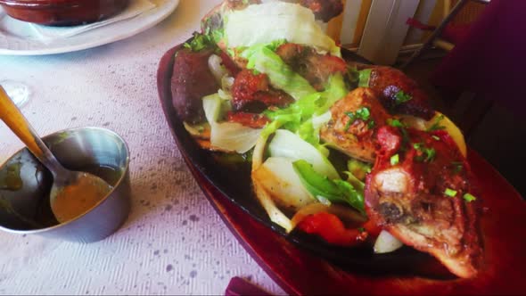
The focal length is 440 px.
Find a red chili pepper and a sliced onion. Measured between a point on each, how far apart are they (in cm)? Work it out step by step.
Red chili pepper: at (332, 229), depth ≈ 26.1 cm
Sliced onion: at (271, 206), depth ≈ 27.6 cm
Gap in the image plane ≈ 3.7 cm
Depth gap = 27.6 - 26.1 = 1.5 cm
Total distance = √(gap in the image plane² + depth gap²) = √(3.7² + 1.5²) = 4.0 cm
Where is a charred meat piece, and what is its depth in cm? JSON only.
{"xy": [426, 197], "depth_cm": 23.5}
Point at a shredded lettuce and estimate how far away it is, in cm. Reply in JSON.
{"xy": [308, 112], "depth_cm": 31.9}
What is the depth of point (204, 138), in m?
0.324
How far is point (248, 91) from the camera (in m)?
0.333
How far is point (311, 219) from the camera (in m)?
0.266
